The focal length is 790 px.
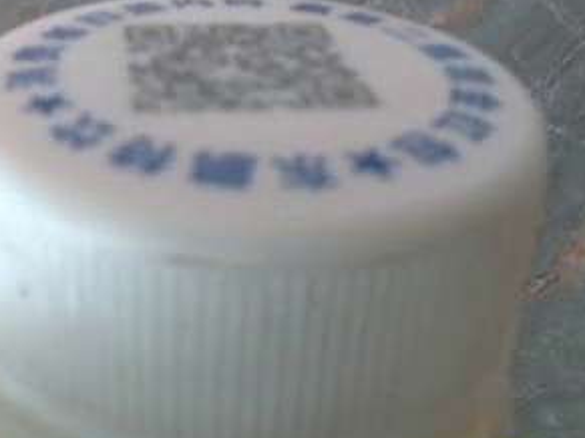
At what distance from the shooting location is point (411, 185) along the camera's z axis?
0.05 metres

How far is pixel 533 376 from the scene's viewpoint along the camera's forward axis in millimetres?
247

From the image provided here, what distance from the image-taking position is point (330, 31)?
0.241 feet

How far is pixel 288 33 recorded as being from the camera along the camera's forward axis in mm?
73

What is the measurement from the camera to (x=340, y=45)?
71 millimetres

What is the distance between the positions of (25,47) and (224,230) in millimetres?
30

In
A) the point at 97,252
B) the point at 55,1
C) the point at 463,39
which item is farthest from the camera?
the point at 55,1

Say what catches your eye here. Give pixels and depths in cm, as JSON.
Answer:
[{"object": "white-capped bottle", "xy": [240, 306], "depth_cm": 4.9}]

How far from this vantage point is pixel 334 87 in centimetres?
6.4

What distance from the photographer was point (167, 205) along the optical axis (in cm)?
4.9

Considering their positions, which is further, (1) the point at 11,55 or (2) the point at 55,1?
(2) the point at 55,1

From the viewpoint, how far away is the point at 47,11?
55.0 centimetres

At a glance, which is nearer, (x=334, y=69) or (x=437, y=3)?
(x=334, y=69)

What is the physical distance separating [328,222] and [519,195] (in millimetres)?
15

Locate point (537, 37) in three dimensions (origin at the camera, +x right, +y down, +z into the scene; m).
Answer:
(0.079, -0.059, 0.261)

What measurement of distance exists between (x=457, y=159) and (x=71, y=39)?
0.115ft

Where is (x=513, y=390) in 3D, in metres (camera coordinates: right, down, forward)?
(0.068, 0.053, 0.251)

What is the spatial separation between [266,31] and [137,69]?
1.5 cm
